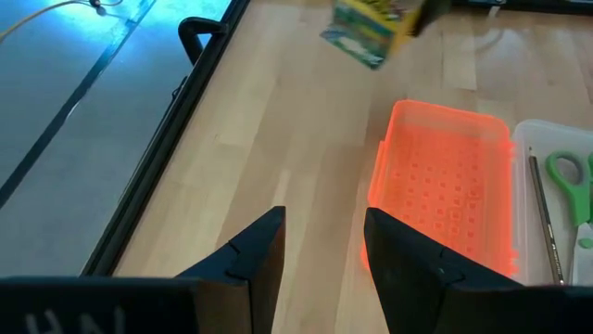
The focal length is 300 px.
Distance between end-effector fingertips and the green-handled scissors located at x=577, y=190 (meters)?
0.357 m from the fingertips.
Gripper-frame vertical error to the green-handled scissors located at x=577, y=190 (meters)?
You'd move 0.074 m down.
